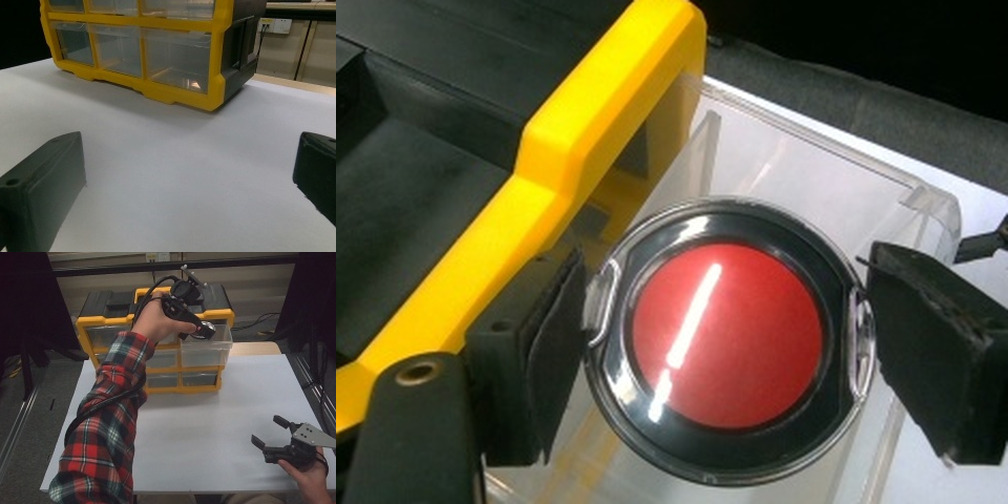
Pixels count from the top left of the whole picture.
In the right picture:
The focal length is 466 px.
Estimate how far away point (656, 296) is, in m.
0.085
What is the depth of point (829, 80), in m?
1.571
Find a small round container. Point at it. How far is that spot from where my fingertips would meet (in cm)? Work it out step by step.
Where the fingertips would meet: at (720, 277), depth ≈ 11.4 cm
Small round container: at (726, 337), depth ≈ 8.3 cm
Ahead = object depth - fingertip depth = 8.3 - 11.4 = -3.1 cm
Right of the fingertips ≈ -0.2 cm
Down from the fingertips ≈ 0.9 cm
Straight-line distance = √(ahead² + right² + down²) = √((-3.1)² + (-0.2)² + 0.9²) = 3.2 cm
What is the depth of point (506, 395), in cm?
6.6
